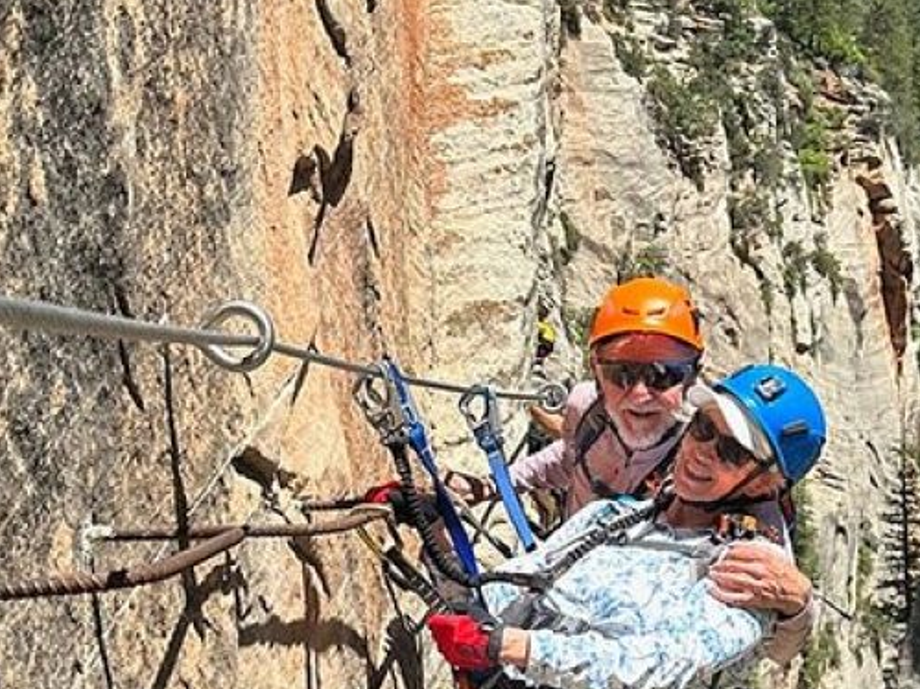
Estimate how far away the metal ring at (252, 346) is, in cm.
230.5
